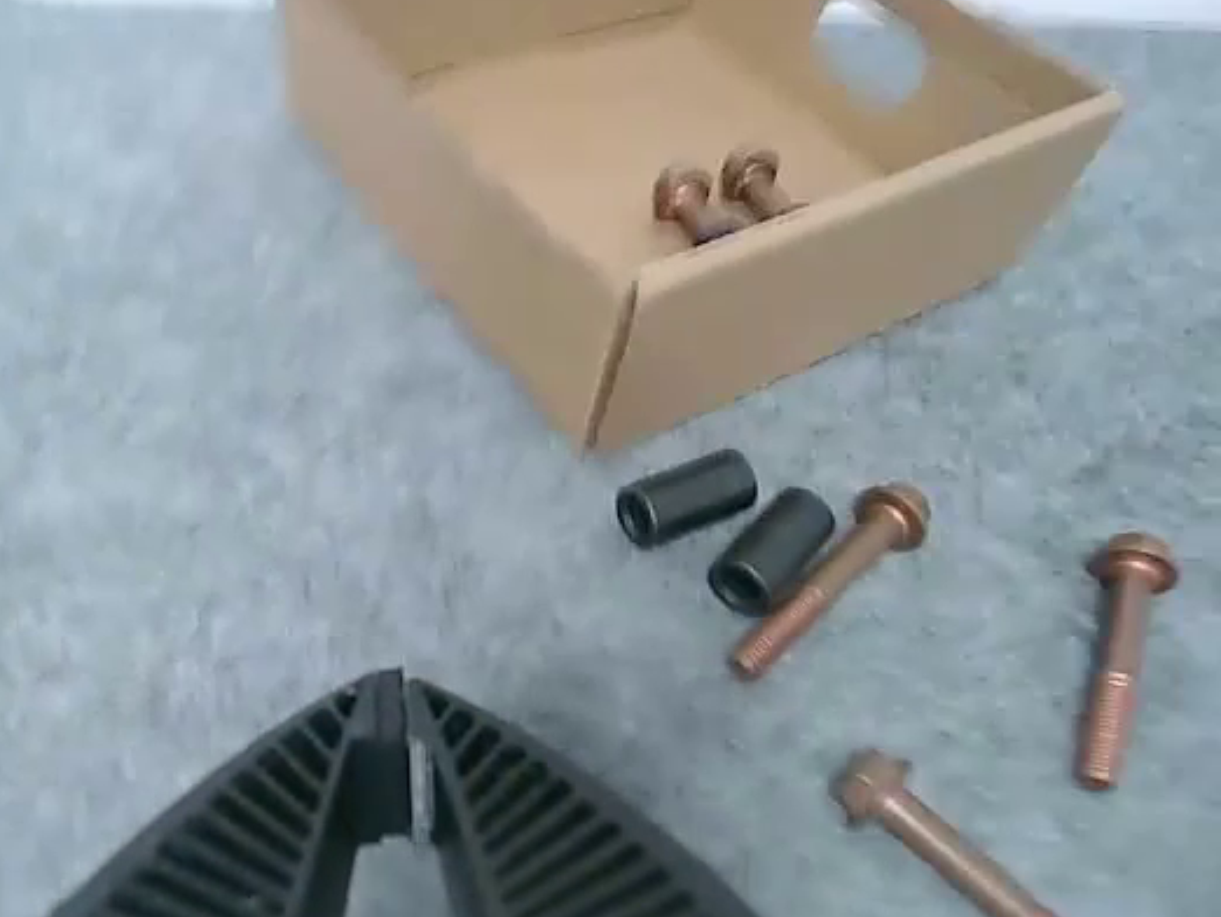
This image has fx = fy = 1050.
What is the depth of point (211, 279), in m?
0.328
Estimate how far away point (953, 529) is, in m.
0.300
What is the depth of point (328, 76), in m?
0.333
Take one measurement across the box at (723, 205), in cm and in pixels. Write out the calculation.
True size ≈ 21.9 cm
Opposite edges: (368, 205), (1053, 205)
Size in pixels = 1053 - 368 = 685 px
